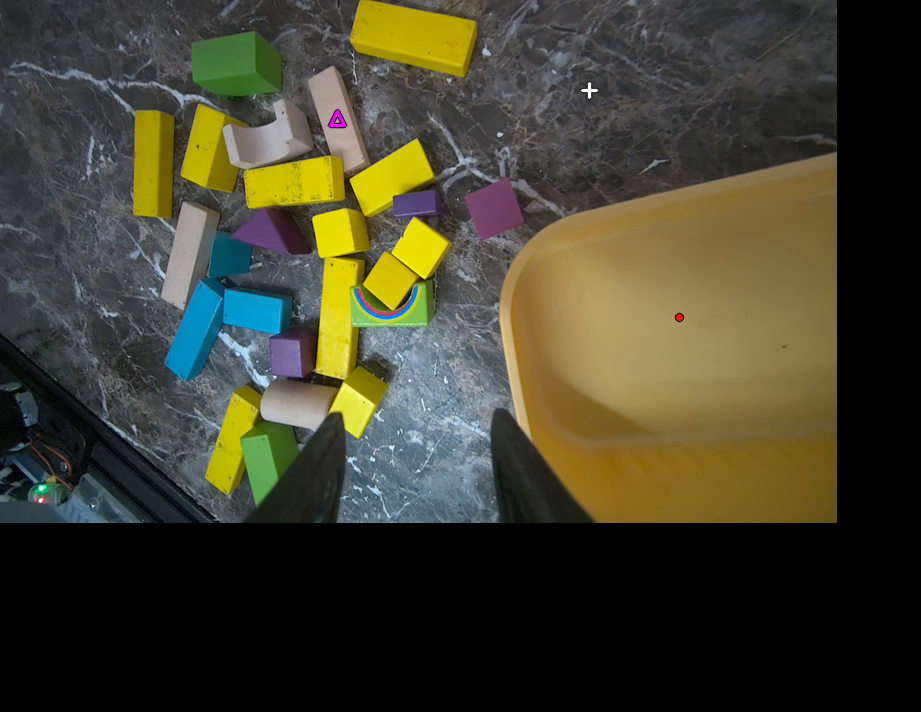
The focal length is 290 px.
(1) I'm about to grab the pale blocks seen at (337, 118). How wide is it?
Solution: 2.8 centimeters
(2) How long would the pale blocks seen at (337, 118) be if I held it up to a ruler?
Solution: 7.8 centimeters
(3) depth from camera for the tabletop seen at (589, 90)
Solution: 20.1 centimeters
